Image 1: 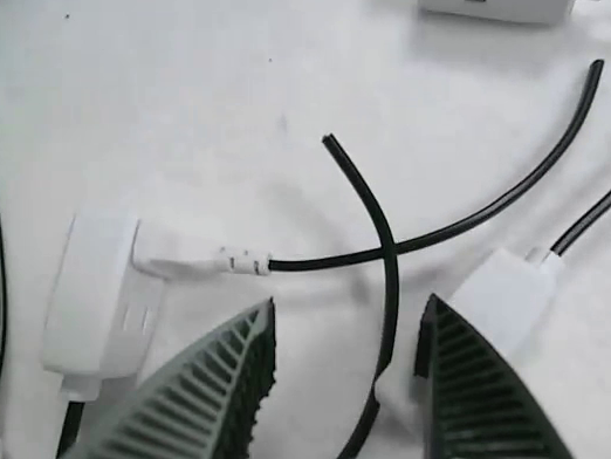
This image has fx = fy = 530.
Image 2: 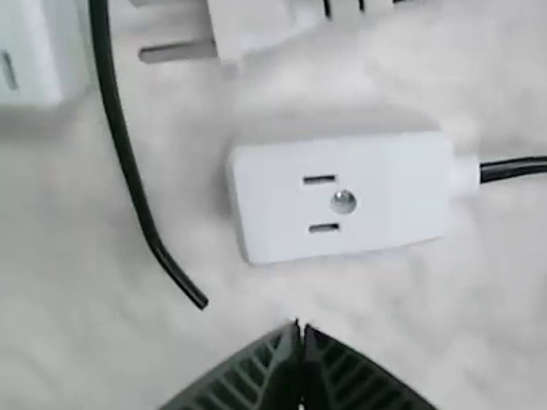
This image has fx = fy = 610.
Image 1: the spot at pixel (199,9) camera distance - 19.2 centimeters
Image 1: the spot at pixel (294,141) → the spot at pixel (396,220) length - 4.2 centimeters
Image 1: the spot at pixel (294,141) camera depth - 17.0 centimeters
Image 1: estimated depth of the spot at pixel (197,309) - 16.2 centimeters
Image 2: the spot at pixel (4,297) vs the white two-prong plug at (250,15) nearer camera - the white two-prong plug at (250,15)
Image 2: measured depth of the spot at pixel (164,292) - 17.2 centimeters
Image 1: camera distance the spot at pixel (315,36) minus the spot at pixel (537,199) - 2.9 centimeters
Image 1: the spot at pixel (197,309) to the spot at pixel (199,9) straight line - 10.9 centimeters
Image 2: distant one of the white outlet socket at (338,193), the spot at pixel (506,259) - the spot at pixel (506,259)
